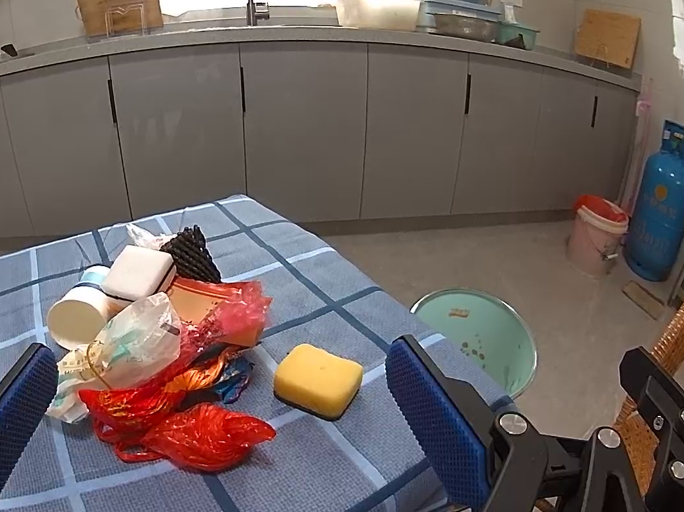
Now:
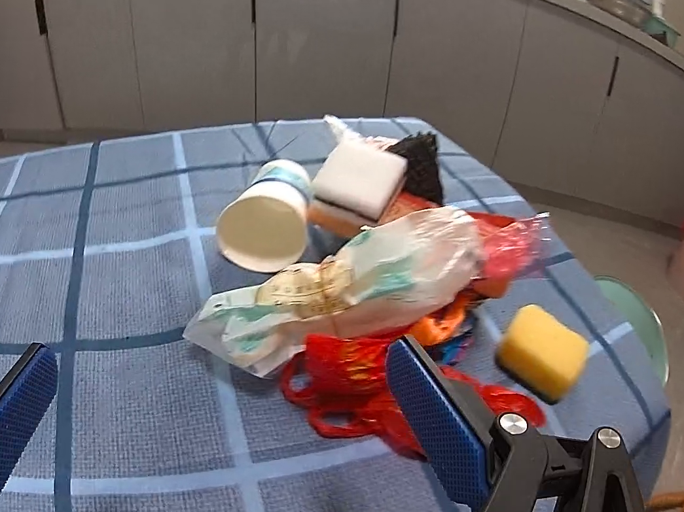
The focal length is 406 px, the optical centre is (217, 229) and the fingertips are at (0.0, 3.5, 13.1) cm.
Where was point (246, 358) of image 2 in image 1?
[56, 411]
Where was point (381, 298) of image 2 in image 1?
[121, 361]
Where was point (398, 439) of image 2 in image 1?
[175, 459]
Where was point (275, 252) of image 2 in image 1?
[86, 337]
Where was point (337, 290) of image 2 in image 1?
[96, 359]
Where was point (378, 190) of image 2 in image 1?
[146, 282]
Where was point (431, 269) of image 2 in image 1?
[140, 338]
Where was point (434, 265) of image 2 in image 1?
[142, 336]
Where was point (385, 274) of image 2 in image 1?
[119, 346]
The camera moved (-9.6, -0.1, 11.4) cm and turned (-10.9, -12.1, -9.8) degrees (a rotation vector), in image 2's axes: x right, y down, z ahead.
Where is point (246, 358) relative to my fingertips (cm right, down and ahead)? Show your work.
Same point in image 1: (56, 411)
Lens distortion: too large to triangulate
Estimated depth ≈ 21.0 cm
Right of the camera ≈ 1.6 cm
Down from the camera ≈ 7.0 cm
Offset = (right, down, depth) - fingertips = (1.6, 7.0, 21.0) - (0.0, 3.5, 13.1) = (1.6, 3.5, 7.9) cm
Is that point where the fingertips would close? no
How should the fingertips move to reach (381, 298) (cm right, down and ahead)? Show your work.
Same point in image 1: (121, 361)
Lens distortion: too large to triangulate
Estimated depth ≈ 18.0 cm
Right of the camera ≈ 7.8 cm
Down from the camera ≈ 3.3 cm
Offset = (right, down, depth) - fingertips = (7.8, 3.3, 18.0) - (0.0, 3.5, 13.1) = (7.8, -0.2, 4.9) cm
Is that point where the fingertips would close? no
